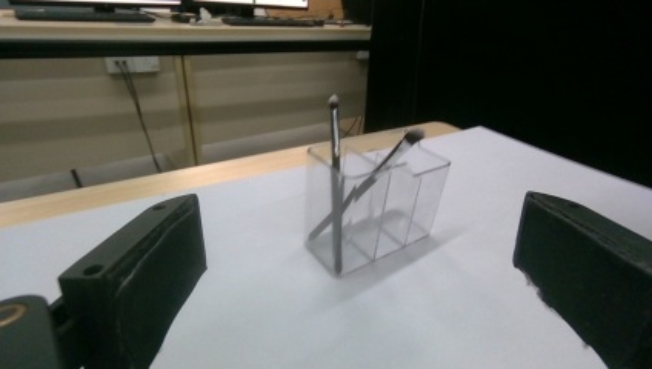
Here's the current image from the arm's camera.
Q: What distance separates the surface at (103, 66) from the camera?
A: 114.5 cm
Q: Quick one: depth of the surface at (29, 286)?
A: 26.0 cm
Q: Would you say the surface at (325, 245) sits under 70 cm away from the camera? (yes/no)
A: yes
Q: What is the true 3D distance from the surface at (29, 286) to the surface at (82, 143)?
A: 117.7 cm
Q: How far off is the surface at (345, 54) from whoever took this picture?
A: 175.5 cm
Q: The surface at (62, 23) and the surface at (294, 100): which is further from the camera?
A: the surface at (294, 100)
Q: How much is the distance from the surface at (103, 66) to the surface at (345, 54)?
A: 109.7 cm
Q: So how far away from us is the surface at (82, 143) in this picture?
A: 120.8 cm
